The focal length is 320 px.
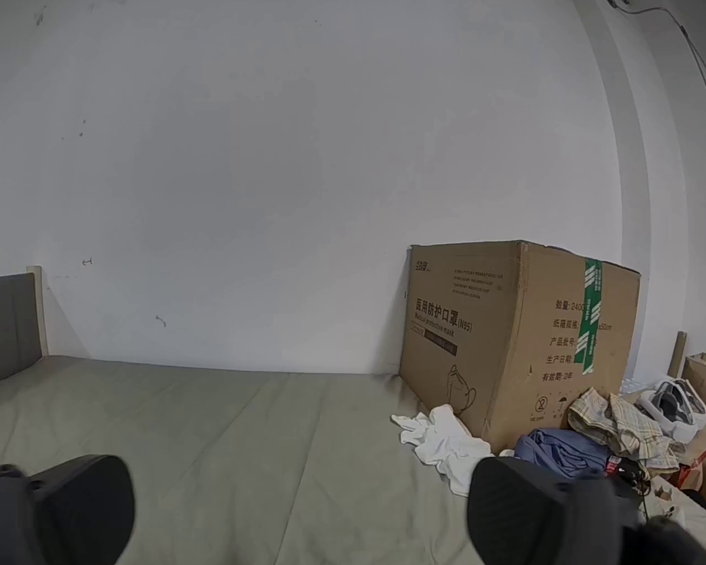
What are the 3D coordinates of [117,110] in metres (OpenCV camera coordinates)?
(-0.900, -0.735, 0.912)

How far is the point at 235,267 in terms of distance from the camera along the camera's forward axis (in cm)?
107.0

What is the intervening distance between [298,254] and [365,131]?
0.536 metres

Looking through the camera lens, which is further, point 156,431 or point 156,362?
point 156,362

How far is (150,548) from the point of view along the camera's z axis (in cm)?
26.8

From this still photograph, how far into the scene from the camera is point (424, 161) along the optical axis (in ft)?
3.878

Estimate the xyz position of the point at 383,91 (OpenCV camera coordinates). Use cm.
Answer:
(14.5, -76.1, 112.8)

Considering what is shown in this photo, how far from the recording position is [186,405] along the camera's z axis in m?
0.727

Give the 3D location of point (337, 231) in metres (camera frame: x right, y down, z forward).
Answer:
(-0.054, -0.186, 1.137)

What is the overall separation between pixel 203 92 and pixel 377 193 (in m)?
0.777

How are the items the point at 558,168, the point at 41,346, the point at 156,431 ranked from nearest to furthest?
the point at 156,431 < the point at 41,346 < the point at 558,168

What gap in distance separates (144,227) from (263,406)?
0.790 meters

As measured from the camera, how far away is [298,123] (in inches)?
42.35

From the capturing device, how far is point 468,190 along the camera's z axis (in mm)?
1230

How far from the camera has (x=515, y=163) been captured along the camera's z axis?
4.157 ft

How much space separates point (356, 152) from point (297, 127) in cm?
23.5

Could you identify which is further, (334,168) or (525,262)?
(334,168)

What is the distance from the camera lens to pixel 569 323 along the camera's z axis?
63.6cm

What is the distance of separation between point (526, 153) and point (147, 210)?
1.615 meters

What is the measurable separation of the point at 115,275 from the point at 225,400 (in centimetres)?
67.9

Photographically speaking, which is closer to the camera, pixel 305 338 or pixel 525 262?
pixel 525 262

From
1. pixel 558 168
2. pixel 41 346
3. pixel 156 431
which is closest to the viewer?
pixel 156 431

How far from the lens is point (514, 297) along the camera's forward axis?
23.96 inches
